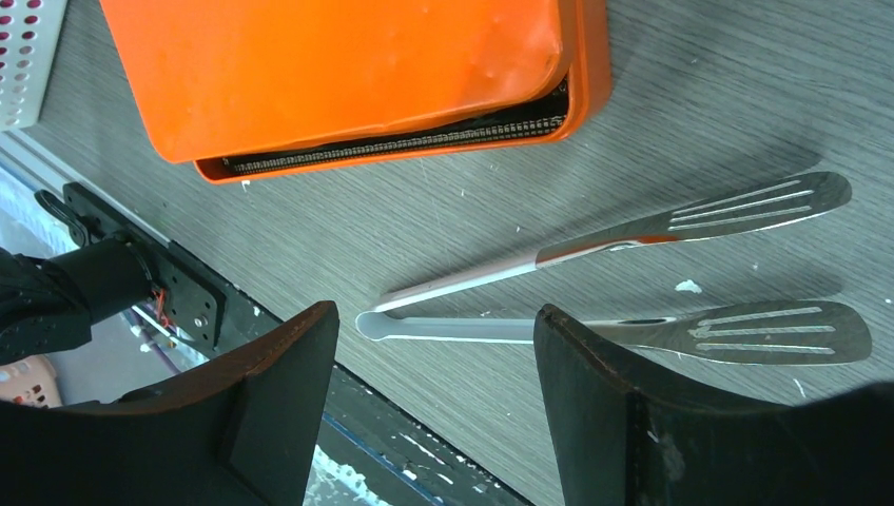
Because of the white basket located at x=20, y=104, which side of the frame is the safe lane, left or right? -> right
Which side of the orange lid do I put my fingers on to slide it closer to the gripper, left or right, in the camera view? -> left
Would turning the camera to the right make the orange lid drift toward the edge of the frame? -> yes
